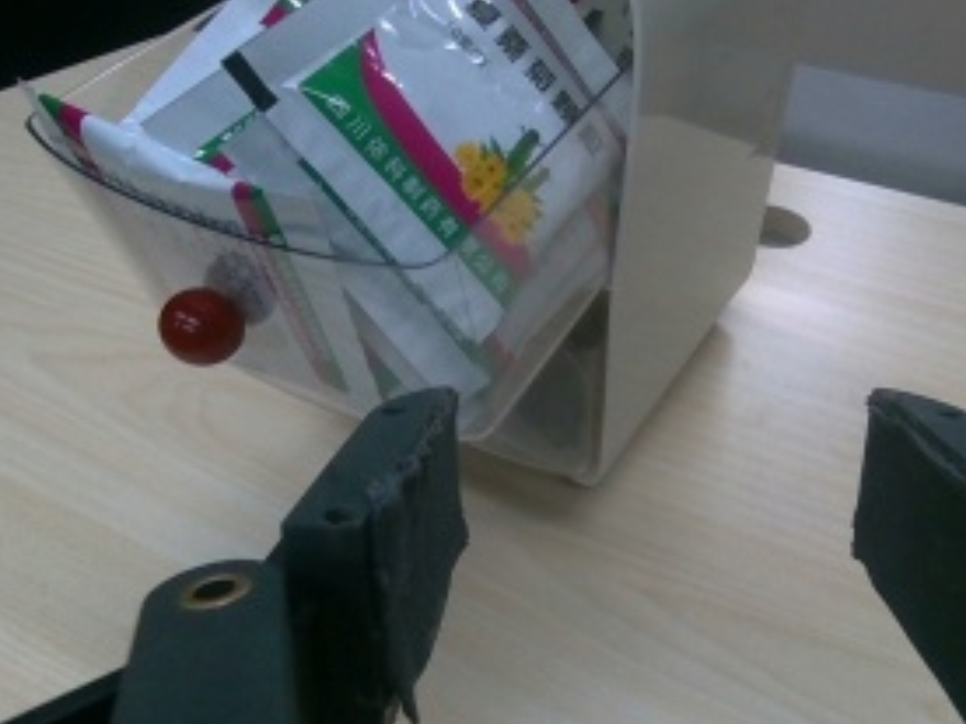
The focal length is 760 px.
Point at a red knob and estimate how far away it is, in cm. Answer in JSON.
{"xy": [201, 323], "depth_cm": 16.2}
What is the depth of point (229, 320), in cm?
16.6
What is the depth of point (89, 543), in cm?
26.9
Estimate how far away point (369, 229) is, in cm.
14.8
